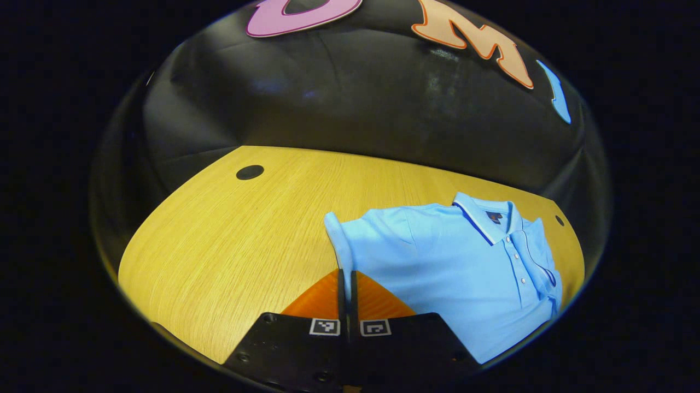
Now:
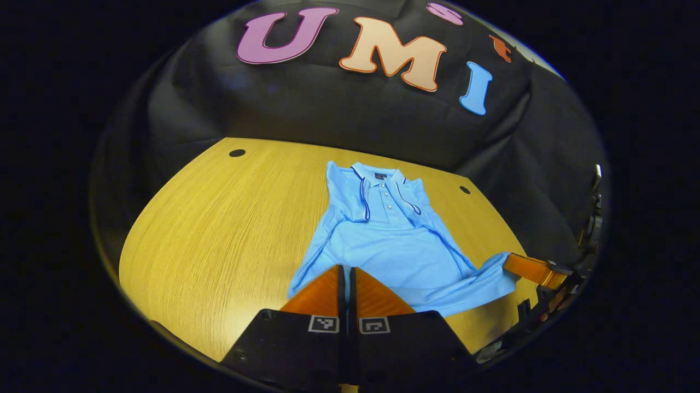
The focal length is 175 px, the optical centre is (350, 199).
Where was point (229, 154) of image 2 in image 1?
[240, 173]
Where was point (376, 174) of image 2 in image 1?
[489, 215]
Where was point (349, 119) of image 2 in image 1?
[440, 116]
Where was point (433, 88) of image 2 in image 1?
[530, 85]
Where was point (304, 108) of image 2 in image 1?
[365, 95]
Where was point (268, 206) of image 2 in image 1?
hidden
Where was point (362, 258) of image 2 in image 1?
out of view
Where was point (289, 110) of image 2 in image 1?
[338, 98]
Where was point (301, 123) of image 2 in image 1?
[360, 120]
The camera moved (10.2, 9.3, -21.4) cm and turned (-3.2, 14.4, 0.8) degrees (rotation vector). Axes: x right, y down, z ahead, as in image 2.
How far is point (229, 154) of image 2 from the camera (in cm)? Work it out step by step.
In image 1: (240, 173)
Lens distortion: too large to triangulate
Depth by eye ≈ 42.7 cm
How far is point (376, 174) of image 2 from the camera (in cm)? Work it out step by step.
In image 1: (489, 215)
Lens distortion: too large to triangulate
Depth by eye ≈ 48.5 cm
